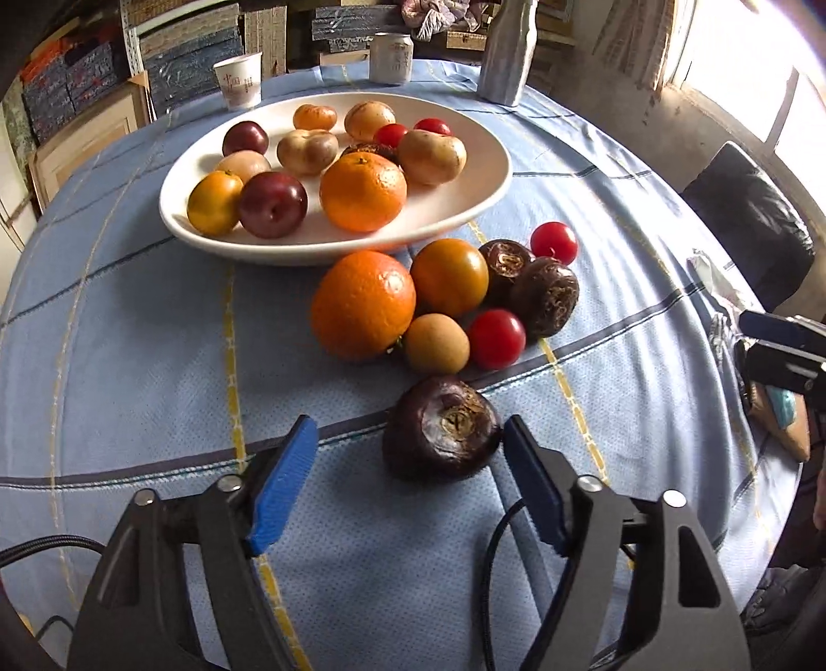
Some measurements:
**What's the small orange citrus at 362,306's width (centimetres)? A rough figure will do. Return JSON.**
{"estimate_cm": 5}

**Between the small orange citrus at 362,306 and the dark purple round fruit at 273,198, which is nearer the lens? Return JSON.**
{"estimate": "small orange citrus"}

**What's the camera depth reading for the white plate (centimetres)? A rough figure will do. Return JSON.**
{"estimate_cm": 19}

